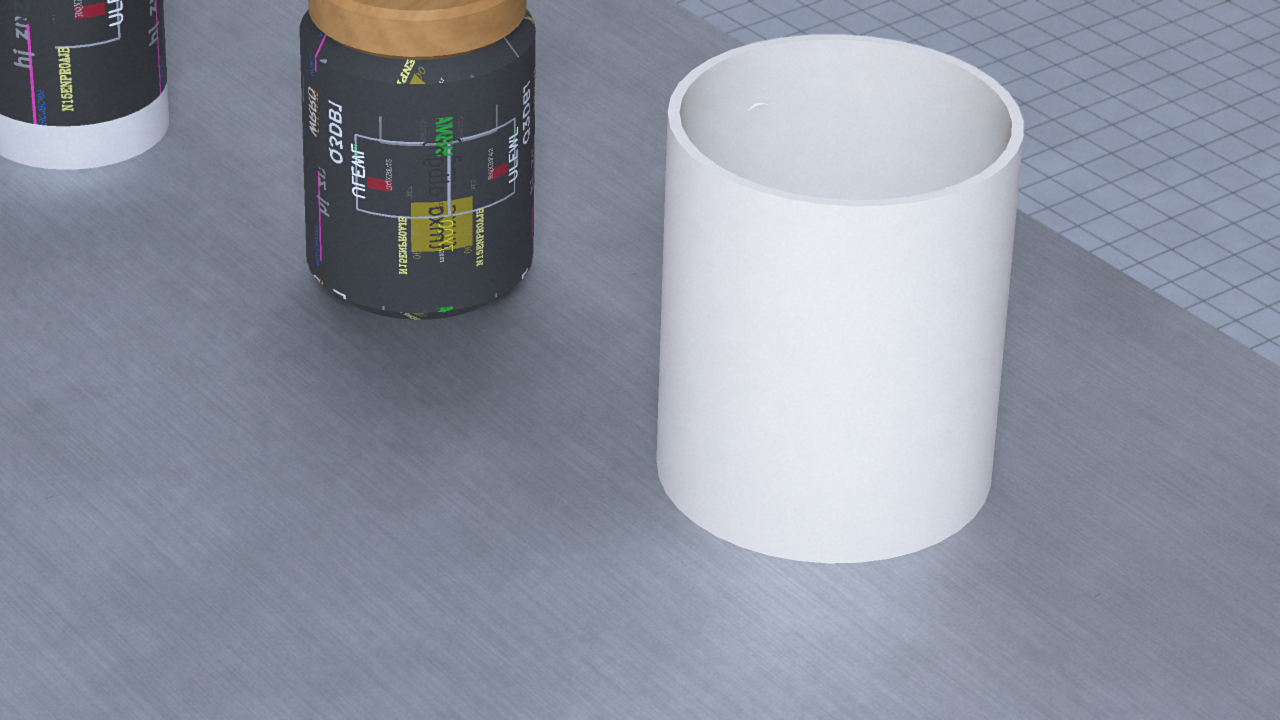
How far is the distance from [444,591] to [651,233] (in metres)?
0.189

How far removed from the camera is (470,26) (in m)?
0.981

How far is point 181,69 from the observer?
3.786ft

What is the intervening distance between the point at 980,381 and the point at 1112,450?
0.071 meters

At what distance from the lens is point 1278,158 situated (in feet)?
7.972

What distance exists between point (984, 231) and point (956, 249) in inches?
0.39

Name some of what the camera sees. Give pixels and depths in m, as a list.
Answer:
- mug (835, 302): 0.893 m

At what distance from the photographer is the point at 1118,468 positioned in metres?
0.976

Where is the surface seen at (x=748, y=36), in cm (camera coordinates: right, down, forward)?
(7.7, -22.9, 256.0)

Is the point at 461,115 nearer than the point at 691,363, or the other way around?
the point at 691,363

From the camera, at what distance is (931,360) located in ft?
2.983

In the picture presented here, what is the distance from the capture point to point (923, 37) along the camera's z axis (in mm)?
2565

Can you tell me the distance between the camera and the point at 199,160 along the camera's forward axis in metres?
1.105

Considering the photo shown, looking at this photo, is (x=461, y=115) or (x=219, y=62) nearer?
(x=461, y=115)

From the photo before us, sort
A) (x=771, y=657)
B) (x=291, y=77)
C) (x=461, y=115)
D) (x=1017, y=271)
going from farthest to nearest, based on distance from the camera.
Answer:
1. (x=291, y=77)
2. (x=1017, y=271)
3. (x=461, y=115)
4. (x=771, y=657)

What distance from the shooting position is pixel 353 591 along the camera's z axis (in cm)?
92.0

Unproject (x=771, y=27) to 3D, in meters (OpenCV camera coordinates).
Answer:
(0.094, -0.237, 2.573)

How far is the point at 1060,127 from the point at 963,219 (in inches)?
62.43
